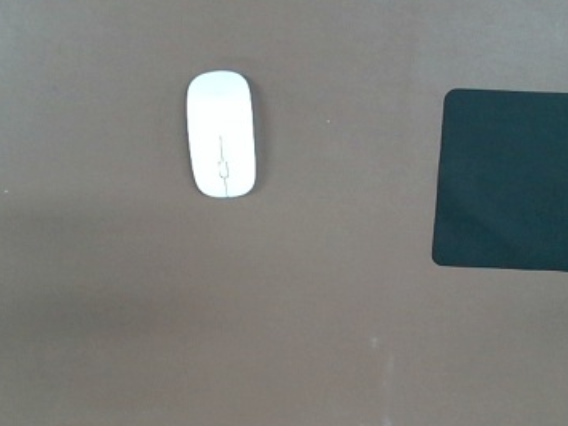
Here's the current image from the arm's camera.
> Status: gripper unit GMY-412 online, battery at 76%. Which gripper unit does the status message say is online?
The gripper unit online is GMY-412.
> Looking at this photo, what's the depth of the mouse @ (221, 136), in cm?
That's 55.6 cm.
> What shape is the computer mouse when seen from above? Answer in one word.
Oval
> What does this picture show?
A white computer mouse and a dark, flat pad lie on a plain brownish surface, seen from above.
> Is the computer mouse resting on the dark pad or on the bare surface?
The mouse is on the bare surface, to the left of the pad.
